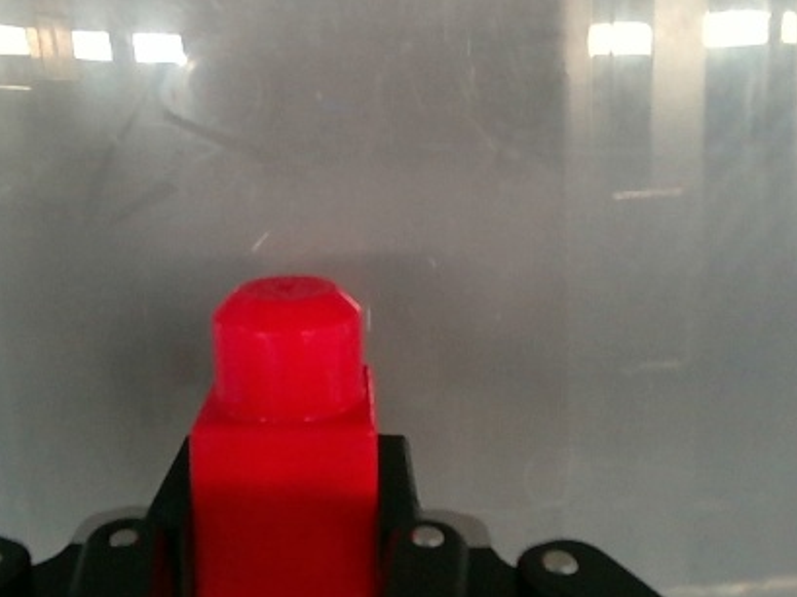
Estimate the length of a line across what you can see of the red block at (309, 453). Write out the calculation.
Physical size: about 3.1 cm
Endpoints: (188, 453), (379, 453)
Size in pixels = 379 - 188 = 191 px
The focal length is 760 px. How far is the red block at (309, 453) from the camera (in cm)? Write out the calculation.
Depth = focal length * physical size / size in pixels = 760 * 3.1 / 191 = 12.3 cm
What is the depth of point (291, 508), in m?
0.12
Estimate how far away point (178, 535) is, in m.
0.12
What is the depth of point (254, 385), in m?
0.12
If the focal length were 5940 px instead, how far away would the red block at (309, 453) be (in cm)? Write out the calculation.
Depth = focal length * physical size / size in pixels = 5940 * 3.1 / 191 = 96.4 cm
